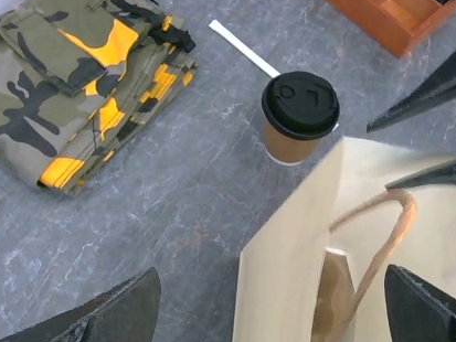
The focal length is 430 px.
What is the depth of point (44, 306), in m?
0.46
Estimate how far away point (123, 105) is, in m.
0.52
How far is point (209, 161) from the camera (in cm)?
55.0
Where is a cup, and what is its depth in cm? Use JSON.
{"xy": [299, 100], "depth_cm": 47.4}
